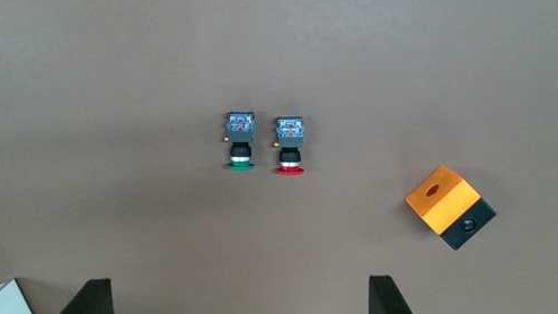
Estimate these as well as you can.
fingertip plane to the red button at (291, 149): 42.7 centimetres.
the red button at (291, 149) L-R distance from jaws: 4.4 centimetres right.
